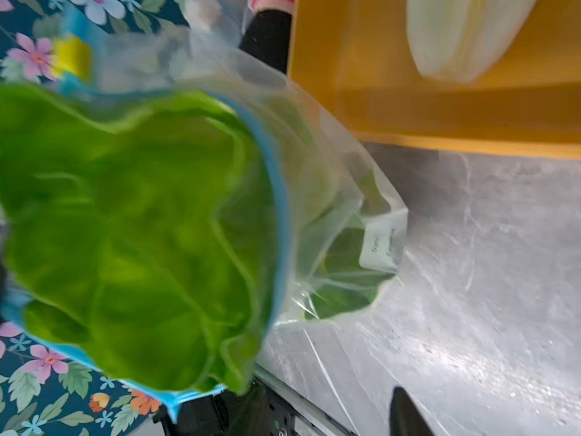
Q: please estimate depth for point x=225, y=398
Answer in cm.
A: Approximately 49.3 cm.
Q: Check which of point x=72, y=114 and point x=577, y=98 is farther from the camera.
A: Point x=577, y=98.
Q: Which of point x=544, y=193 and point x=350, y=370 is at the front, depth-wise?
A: Point x=544, y=193.
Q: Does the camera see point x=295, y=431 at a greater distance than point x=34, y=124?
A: Yes.
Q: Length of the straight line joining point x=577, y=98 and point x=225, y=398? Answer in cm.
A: Approximately 53.8 cm.
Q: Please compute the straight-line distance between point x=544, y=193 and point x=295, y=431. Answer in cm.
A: Approximately 42.9 cm.
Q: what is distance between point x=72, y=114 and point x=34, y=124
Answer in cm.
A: Approximately 1.1 cm.
